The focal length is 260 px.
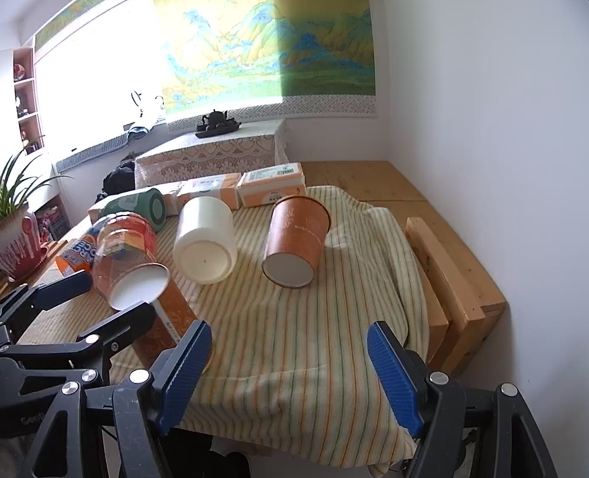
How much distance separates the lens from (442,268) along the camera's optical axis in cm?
32.0

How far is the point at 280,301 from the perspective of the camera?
0.834ft

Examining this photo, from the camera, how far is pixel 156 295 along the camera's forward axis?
156mm

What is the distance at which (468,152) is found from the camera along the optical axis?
2.607ft

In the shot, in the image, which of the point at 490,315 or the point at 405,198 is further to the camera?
the point at 405,198

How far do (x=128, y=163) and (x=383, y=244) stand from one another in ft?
5.343

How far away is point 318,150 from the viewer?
176.9cm

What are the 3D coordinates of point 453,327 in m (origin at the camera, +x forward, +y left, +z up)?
(0.259, -0.191, -0.102)

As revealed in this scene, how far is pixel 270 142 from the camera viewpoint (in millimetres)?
1064

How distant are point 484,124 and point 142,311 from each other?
1.009 meters

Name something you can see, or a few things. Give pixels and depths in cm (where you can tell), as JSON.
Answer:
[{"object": "white cup", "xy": [207, 245], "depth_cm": 26.2}, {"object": "potted plant", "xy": [6, 232]}, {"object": "green cup", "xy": [138, 209]}]

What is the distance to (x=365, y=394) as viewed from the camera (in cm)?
16.4

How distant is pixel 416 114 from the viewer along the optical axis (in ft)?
3.874

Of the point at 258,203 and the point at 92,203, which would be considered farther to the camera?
the point at 92,203

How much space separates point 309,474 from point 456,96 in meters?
1.441

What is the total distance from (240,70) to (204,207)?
1617 millimetres

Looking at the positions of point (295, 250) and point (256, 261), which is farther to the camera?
point (256, 261)

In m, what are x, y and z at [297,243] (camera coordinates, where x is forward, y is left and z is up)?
(0.255, -0.002, -0.004)
